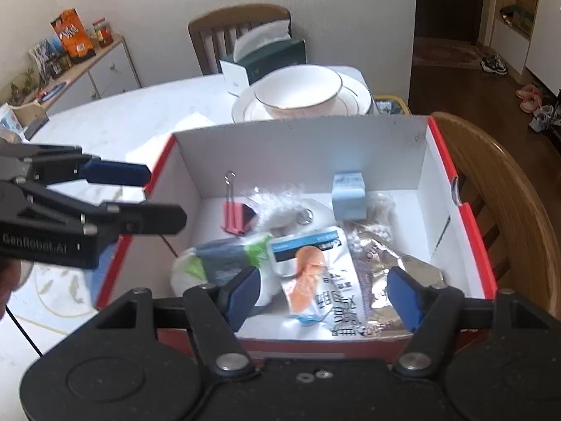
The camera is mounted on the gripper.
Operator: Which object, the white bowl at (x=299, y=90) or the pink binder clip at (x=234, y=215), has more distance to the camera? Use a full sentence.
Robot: Comparing the white bowl at (x=299, y=90) with the pink binder clip at (x=234, y=215), the object at greater depth is the white bowl.
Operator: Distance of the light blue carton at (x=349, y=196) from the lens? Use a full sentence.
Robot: Seen from the camera, the light blue carton at (x=349, y=196) lies at a depth of 11 inches.
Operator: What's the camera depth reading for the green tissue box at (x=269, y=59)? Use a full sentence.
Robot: The camera is separated from the green tissue box at (x=269, y=59) by 20 inches.
